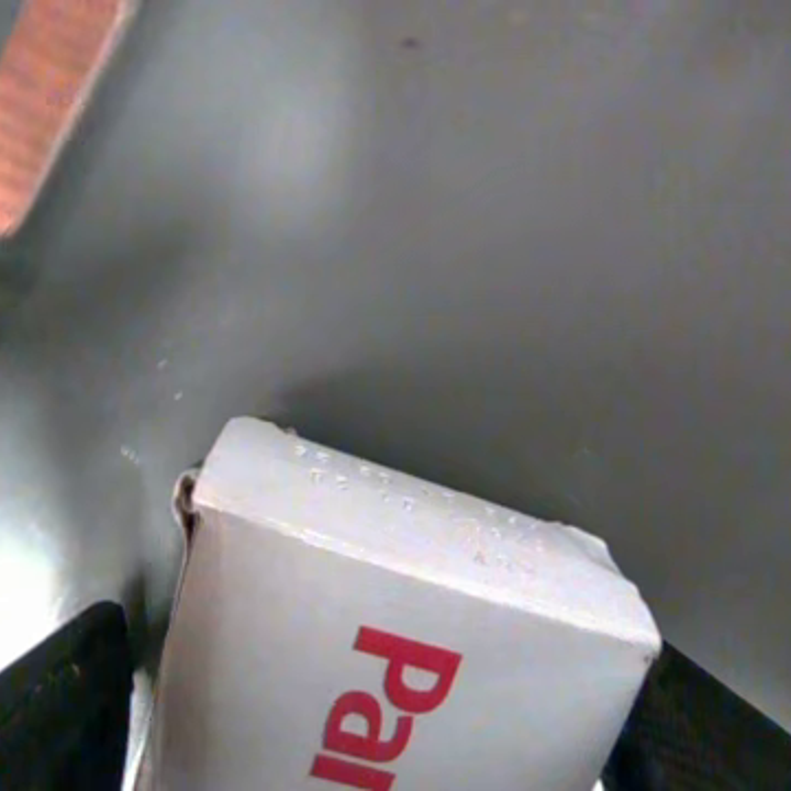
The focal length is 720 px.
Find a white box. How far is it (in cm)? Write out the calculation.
Pixel: (407, 605)
Endpoints: (174, 600), (647, 677)
Size in pixels = √((647 - 174)² + (677 - 600)²) = 479 px
True size ≈ 4.8 cm
Depth = focal length × true size / size in pixels = 720 × 4.8 / 479 = 7.2 cm
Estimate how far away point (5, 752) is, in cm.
6.4
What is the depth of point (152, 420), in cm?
9.3
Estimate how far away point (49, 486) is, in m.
0.095
